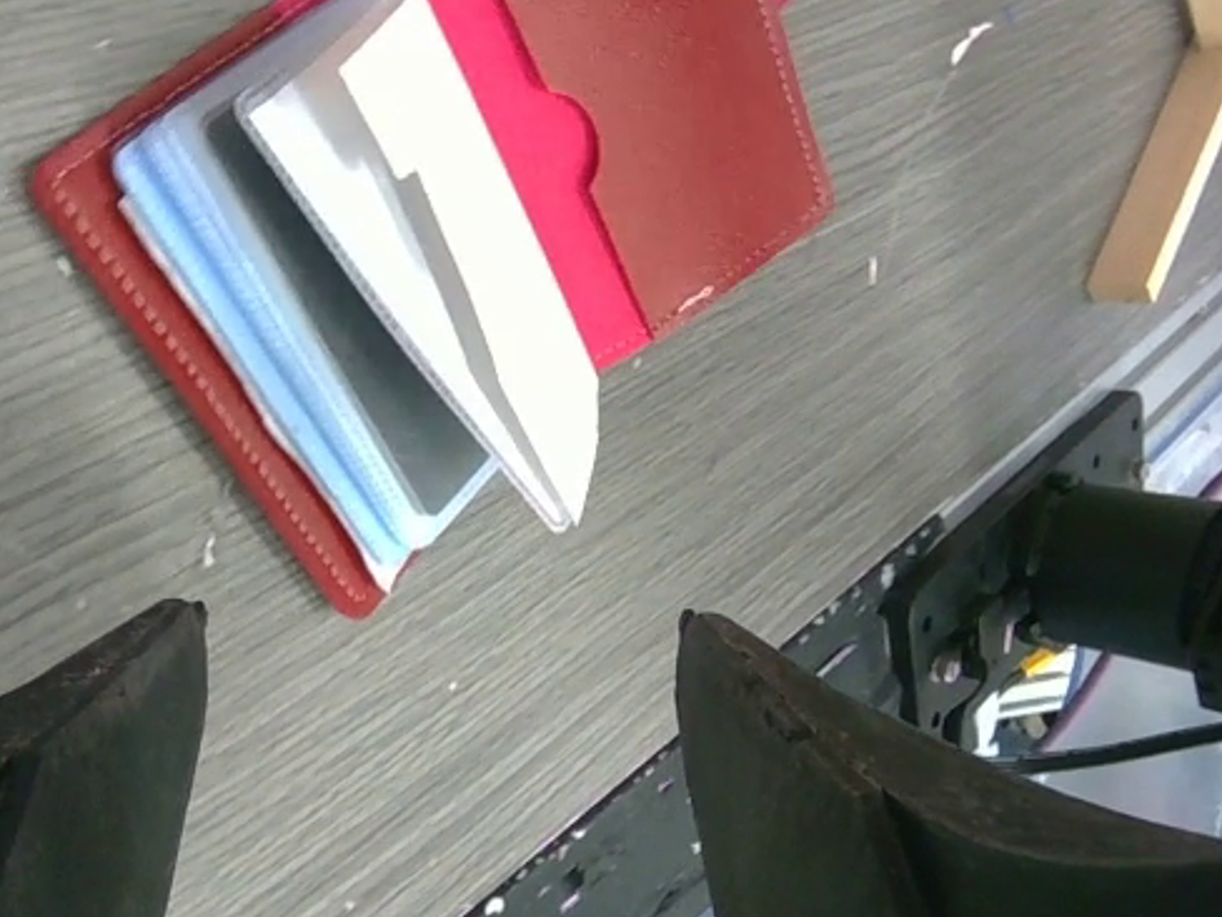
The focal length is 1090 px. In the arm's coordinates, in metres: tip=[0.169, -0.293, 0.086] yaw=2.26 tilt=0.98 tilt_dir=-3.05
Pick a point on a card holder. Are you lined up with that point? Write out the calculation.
Card holder: at (647, 68)
Where the gripper would land if it went straight down: (197, 561)
Gap right in the picture: about 0.095 m
Gap up in the picture: about 0.101 m
Picture right, in the arm's axes = (cos(yaw), sin(yaw)) = (cos(2.26), sin(2.26)) = (-0.636, 0.772)
Picture up, in the arm's axes = (-sin(yaw), cos(yaw)) = (-0.772, -0.636)
Move = gap right * picture right + gap up * picture up = 0.095 * (-0.636, 0.772) + 0.101 * (-0.772, -0.636) = (-0.138, 0.009) m
New position = tip + move = (0.169, -0.293) + (-0.138, 0.009) = (0.031, -0.284) m
Distance to move = sqrt((-0.138)^2 + 0.009^2) = 0.138 m
Lined up (within 0.02 m)? 0.138 >= 0.02, so no
